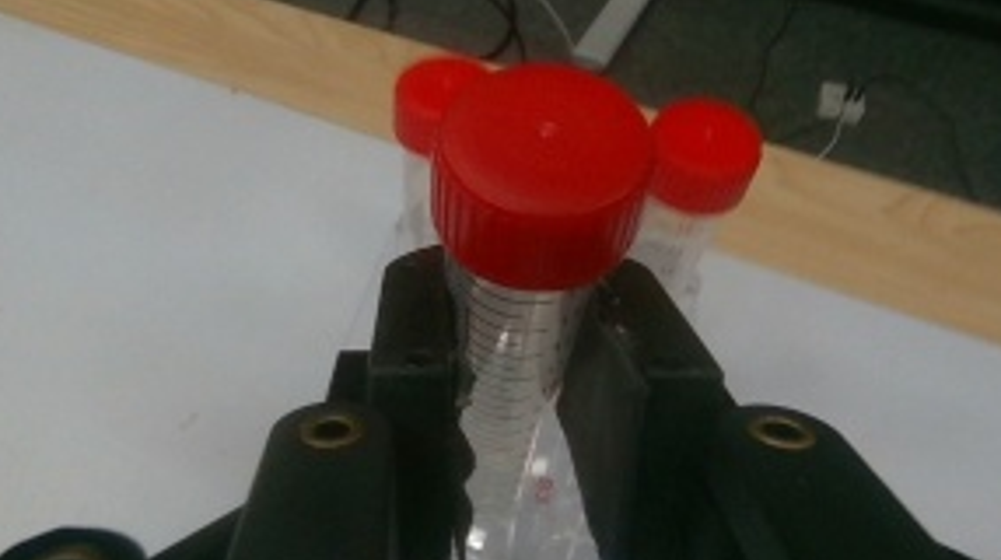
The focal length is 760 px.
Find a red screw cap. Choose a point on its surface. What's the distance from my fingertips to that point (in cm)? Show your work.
Where the fingertips would meet: pixel (496, 316), depth ~ 11.2 cm
Red screw cap: pixel (435, 78), depth ~ 14.8 cm
Ahead = object depth - fingertip depth = 14.8 - 11.2 = 3.6 cm
Right of the fingertips ~ -0.9 cm
Down from the fingertips ~ -4.4 cm
Straight-line distance = sqrt(ahead**2 + right**2 + down**2) = sqrt(3.6**2 + (-0.9)**2 + (-4.4)**2) = 5.8 cm
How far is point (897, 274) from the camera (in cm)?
30.8
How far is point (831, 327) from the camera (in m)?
0.267
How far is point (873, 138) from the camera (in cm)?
126.8
